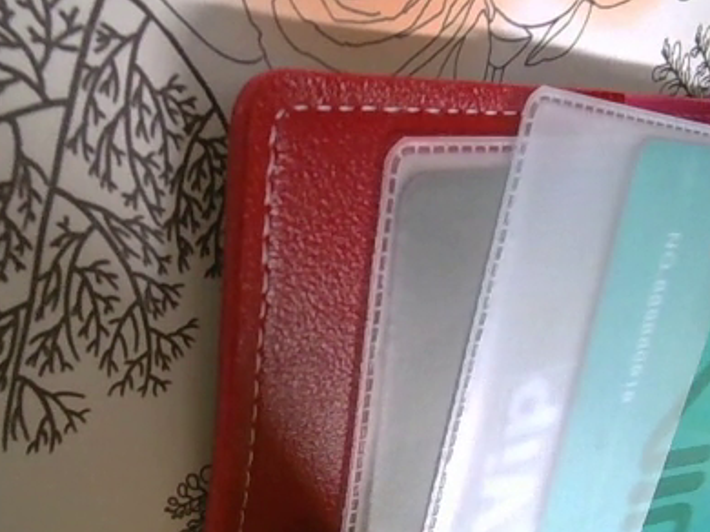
What's the z-distance of the point at (x=428, y=168) from the camera in millimetres? Reply in plain English. Answer: 77 millimetres from the camera.
Please tell me the depth of the point at (x=48, y=403) as seen from the camera. (in millimetres) Reply in plain English. Answer: Depth: 67 millimetres.
Is the point at (x=548, y=135) more distant from the camera than 50 millimetres? Answer: Yes
What's the camera depth reading for the point at (x=30, y=516) in millimetres? Reply in plain English. Answer: About 69 millimetres.
